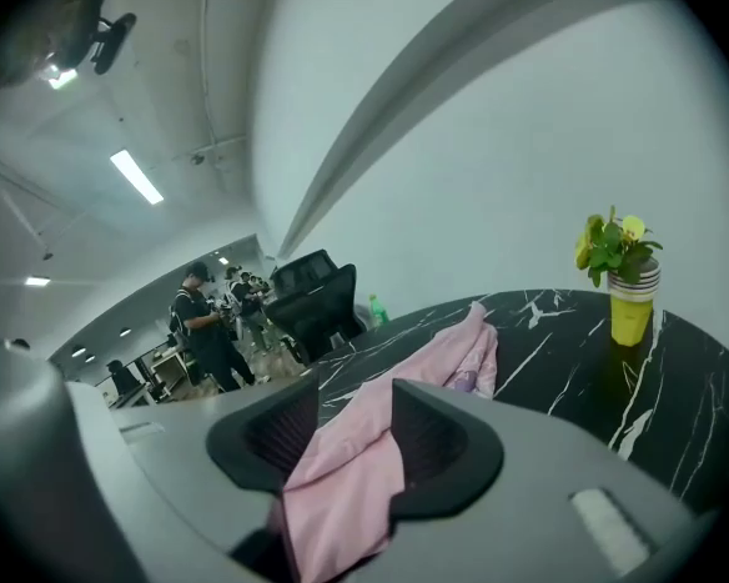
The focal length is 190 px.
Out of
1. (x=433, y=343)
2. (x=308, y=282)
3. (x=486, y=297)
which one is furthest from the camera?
(x=308, y=282)

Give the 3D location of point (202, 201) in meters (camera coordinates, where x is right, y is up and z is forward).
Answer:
(-3.048, 1.693, 2.653)

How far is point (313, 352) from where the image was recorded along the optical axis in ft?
3.663

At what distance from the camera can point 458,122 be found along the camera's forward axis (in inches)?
18.20

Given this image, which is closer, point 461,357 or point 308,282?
point 461,357

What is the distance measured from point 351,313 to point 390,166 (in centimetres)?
86.0

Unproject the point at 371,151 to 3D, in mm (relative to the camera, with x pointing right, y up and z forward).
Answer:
(38, 703, 812)

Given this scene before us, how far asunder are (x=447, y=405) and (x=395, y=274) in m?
1.070

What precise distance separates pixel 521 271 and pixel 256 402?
2.503 feet

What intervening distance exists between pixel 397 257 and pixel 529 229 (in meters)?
0.665

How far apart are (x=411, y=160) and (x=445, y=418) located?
0.876m

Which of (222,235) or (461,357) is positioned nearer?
(461,357)

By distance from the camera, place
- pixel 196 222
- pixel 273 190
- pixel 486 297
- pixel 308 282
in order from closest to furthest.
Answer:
pixel 486 297
pixel 308 282
pixel 273 190
pixel 196 222

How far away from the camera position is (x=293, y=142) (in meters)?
1.038

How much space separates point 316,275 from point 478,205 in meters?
0.741

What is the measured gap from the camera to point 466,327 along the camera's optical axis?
294 millimetres

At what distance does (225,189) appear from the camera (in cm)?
277.9

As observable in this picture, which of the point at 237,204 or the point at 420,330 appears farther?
the point at 237,204

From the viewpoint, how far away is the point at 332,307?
1032 millimetres

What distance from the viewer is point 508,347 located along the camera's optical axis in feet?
0.824

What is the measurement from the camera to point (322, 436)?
0.706 ft

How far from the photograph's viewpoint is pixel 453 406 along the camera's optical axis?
0.071 m

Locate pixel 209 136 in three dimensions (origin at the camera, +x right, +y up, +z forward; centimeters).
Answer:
(-194.3, 194.4, 150.5)
